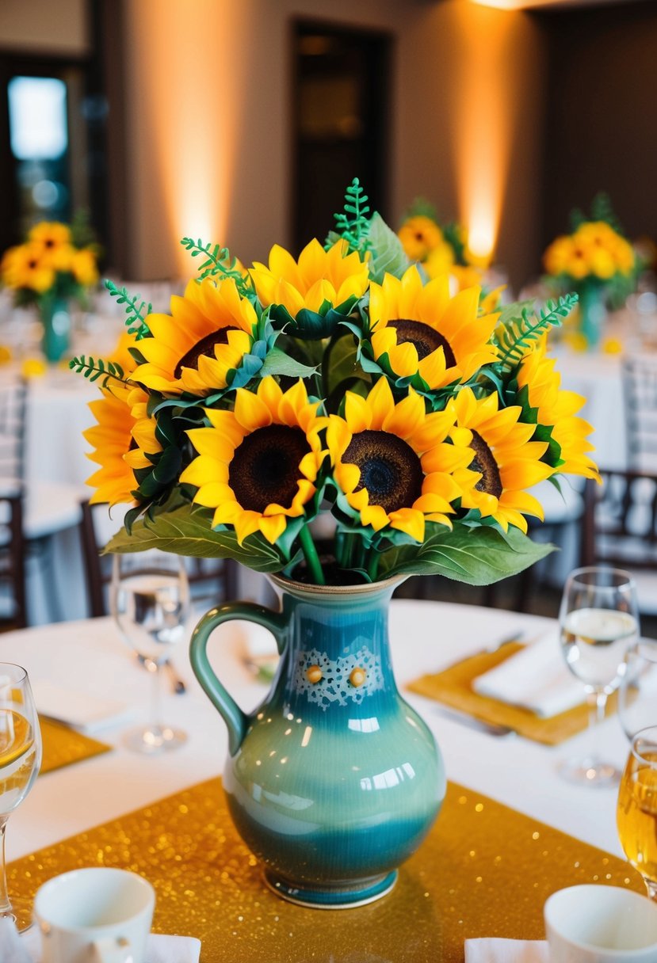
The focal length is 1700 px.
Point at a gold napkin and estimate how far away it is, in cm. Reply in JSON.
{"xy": [495, 709], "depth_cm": 166.7}
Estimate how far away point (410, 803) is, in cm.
132.4
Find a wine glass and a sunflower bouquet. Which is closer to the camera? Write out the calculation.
Wine glass: pixel (597, 648), depth ≈ 158.9 cm
Sunflower bouquet: pixel (332, 416), depth ≈ 121.5 cm
Comparison: 121.5 < 158.9
Answer: sunflower bouquet
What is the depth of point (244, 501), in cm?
123.2
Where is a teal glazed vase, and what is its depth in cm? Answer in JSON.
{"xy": [326, 749], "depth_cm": 131.4}
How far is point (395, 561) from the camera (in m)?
1.31
